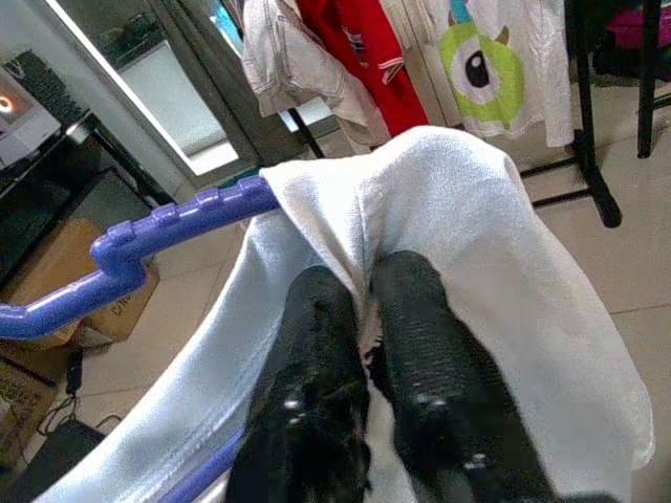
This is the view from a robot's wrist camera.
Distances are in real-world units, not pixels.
The vector from point (x=241, y=308) to point (x=459, y=103) has a length of 104 centimeters.
The depth at point (x=563, y=17) is 75 centimeters.
The vector from point (x=409, y=121) to point (x=642, y=289) has a length of 59 centimeters.
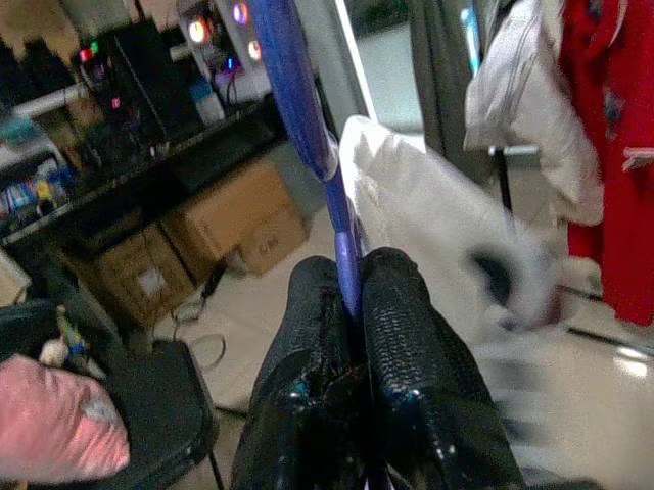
The vector from point (x=560, y=136) to point (x=343, y=249) has a length of 79 centimeters.
The depth at point (x=95, y=457) is 70 centimeters.
The vector from point (x=120, y=439) to point (x=95, y=457) has a length of 4 centimeters.
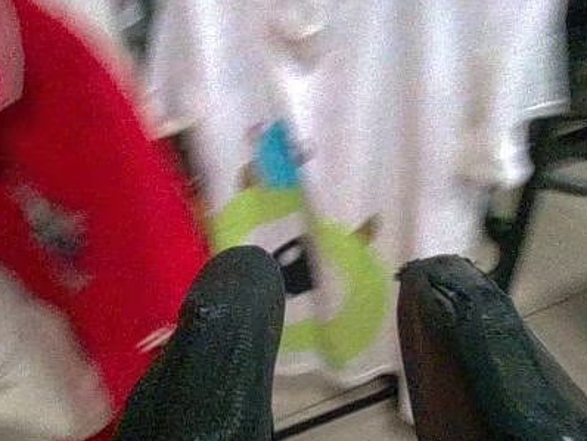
The vector from point (x=117, y=64) to point (x=266, y=105) has a length of 23 centimeters.
The depth at point (x=266, y=105) is 56 centimeters.
The vector from point (x=400, y=96) to point (x=188, y=61) has a length of 20 centimeters.
